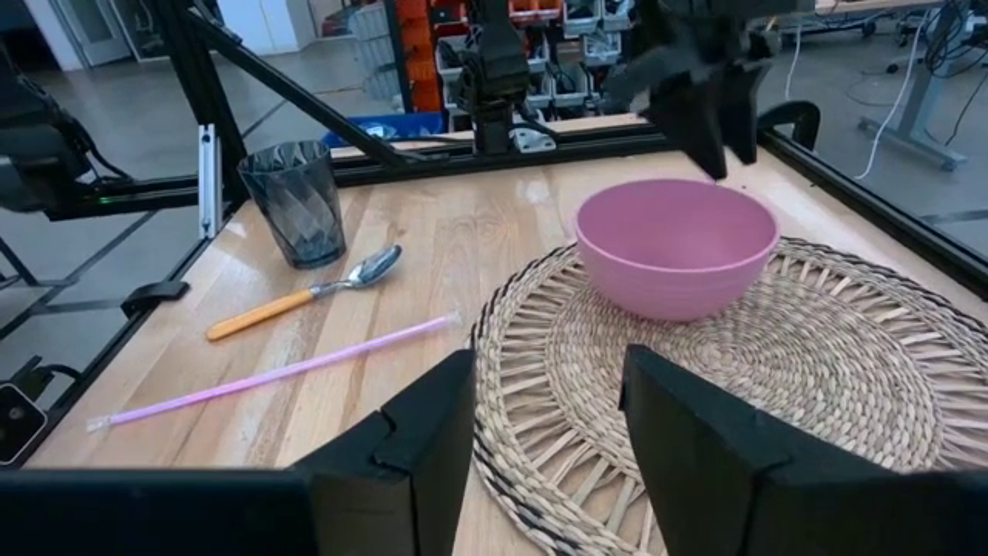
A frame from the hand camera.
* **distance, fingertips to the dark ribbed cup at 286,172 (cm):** 43.5
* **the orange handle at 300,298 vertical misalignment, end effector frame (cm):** 12.7 down
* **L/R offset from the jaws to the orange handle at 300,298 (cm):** 19.8 left
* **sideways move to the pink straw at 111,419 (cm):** 30.1 left
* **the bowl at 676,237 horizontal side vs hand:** right
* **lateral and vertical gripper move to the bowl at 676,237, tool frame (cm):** 15.1 right, then 6.5 down
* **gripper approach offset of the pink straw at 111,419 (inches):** 8.5
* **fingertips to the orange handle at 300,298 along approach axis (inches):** 13.5
